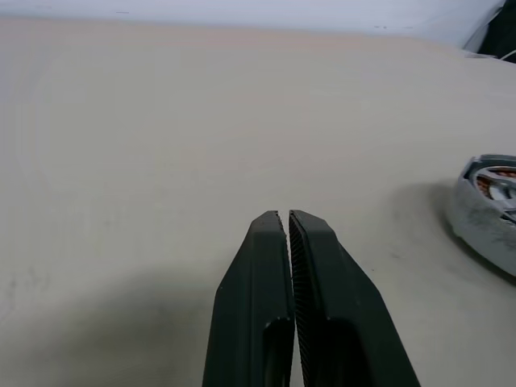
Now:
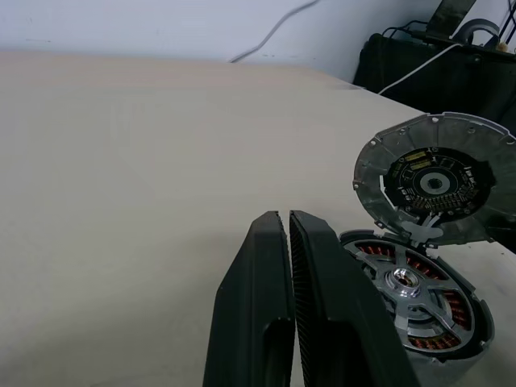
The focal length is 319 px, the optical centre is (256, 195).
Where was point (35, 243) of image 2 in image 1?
[187, 151]
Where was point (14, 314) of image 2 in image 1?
[178, 193]
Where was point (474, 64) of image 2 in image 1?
out of view
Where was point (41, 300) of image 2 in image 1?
[196, 187]
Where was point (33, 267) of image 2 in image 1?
[187, 165]
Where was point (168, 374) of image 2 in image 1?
hidden
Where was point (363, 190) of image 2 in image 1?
moved
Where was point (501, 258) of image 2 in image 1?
out of view
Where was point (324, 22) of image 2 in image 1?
out of view
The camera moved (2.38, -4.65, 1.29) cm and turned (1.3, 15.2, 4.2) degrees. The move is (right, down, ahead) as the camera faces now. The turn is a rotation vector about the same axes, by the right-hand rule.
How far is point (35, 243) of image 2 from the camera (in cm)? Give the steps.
Same point in image 1: (187, 151)
Lens distortion: small
With the camera's turn undone = (187, 151) rotated by (-1.3, -15.2, -4.2) degrees = (88, 163)
Shift in y = 163 − 243 = -80 px
Pixels from centre = 163 − 195 = -32 px
Depth = (focal length × move down − pixels from centre × move ahead) ÷ shift = (319 × (-4.65) − (-32) × 1.29) ÷ (-80) = (-1483.35 − (-41.28)) ÷ (-80) = -1442.07 ÷ (-80) = 18.0 cm
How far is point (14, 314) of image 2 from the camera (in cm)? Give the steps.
Same point in image 1: (178, 193)
Lens distortion: small
With the camera's turn undone = (178, 193) rotated by (-1.3, -15.2, -4.2) degrees = (80, 210)
Shift in y = 210 − 314 = -104 px
Pixels from centre = 210 − 195 = 15 px
Depth = (focal length × move down − pixels from centre × move ahead) ÷ shift = (319 × (-4.65) − 15 × 1.29) ÷ (-104) = (-1483.35 − 19.35) ÷ (-104) = -1502.7 ÷ (-104) = 14.4 cm
